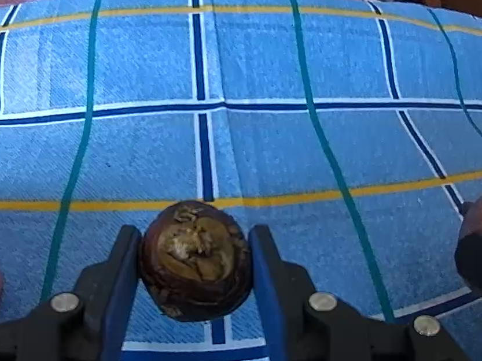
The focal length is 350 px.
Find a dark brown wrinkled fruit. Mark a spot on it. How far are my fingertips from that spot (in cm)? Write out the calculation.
Where the fingertips would meet: pixel (193, 238), depth: about 13.1 cm
Dark brown wrinkled fruit: pixel (196, 260), depth: about 10.1 cm
Forward = object depth - fingertip depth = 10.1 - 13.1 = -3.0 cm
Right of the fingertips: about 0.1 cm
Down from the fingertips: about -0.1 cm
Straight-line distance = sqrt(forward^2 + right^2 + down^2) = sqrt((-3.0)^2 + 0.1^2 + (-0.1)^2) = 3.0 cm
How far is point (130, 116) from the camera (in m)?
0.233
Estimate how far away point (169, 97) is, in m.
0.241
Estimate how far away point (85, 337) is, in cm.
7.0
